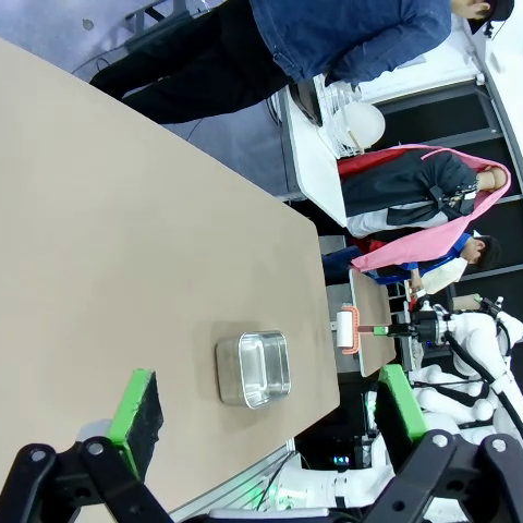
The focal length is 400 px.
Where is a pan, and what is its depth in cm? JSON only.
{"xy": [254, 368], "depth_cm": 67.2}
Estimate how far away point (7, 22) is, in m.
1.111
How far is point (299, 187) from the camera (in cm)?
130.3
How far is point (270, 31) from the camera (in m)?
0.955
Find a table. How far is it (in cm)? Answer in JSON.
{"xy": [46, 250], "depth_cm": 38.9}
